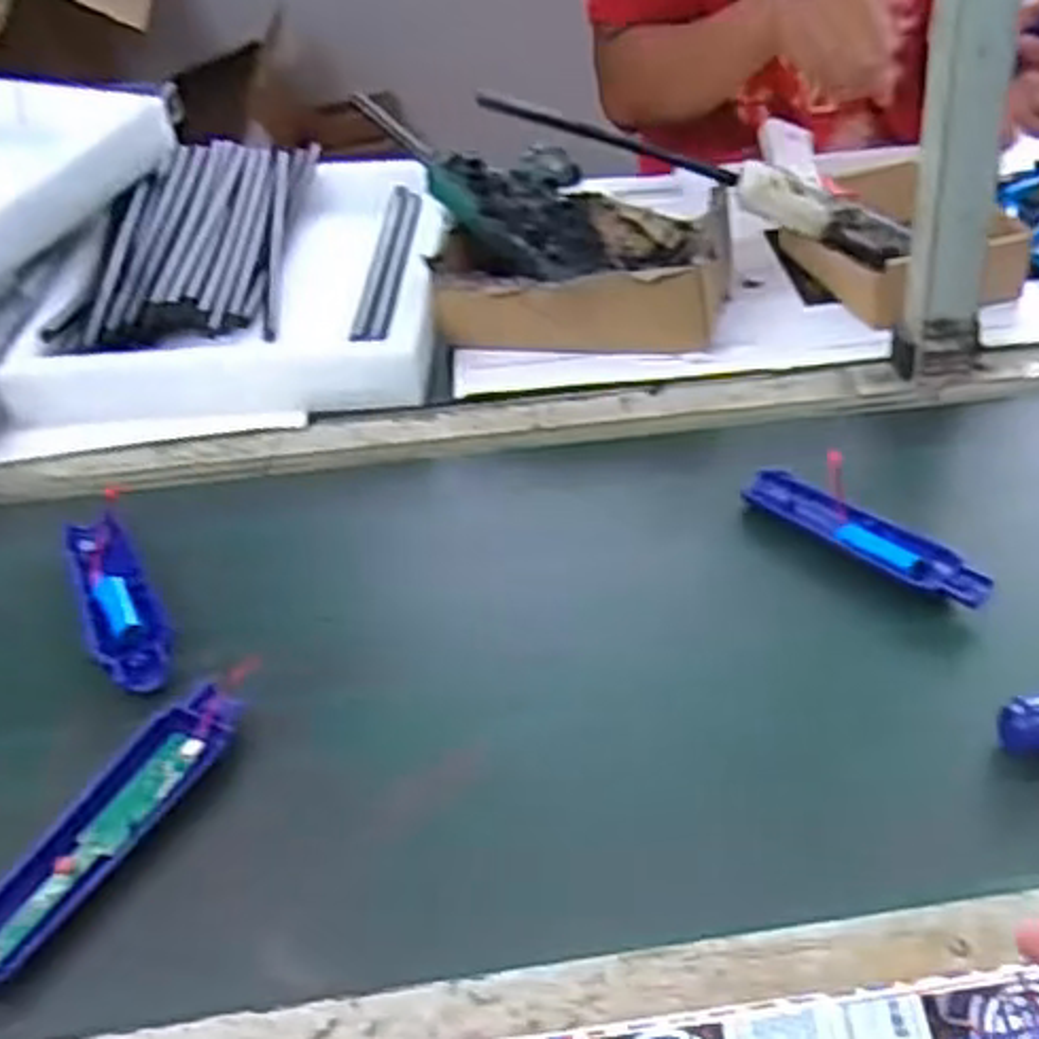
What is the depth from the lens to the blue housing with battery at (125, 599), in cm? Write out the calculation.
Opposite edges: (72, 523), (155, 692)
Physical span across the view ≈ 10.8 cm
Span in pixels = √((155 - 72)² + (692 - 523)²) = 188 px
Focal length ≈ 1190 px
Depth = focal length × physical span / span in pixels = 1190 × 10.8 / 188 = 68.4 cm
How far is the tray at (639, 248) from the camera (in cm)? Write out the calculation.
Opposite edges: (431, 270), (733, 267)
Physical span across the view ≈ 23.9 cm
Span in pixels = √((733 - 431)² + (270 - 267)²) = 302 px
Depth = focal length × physical span / span in pixels = 1190 × 23.9 / 302 = 94.2 cm
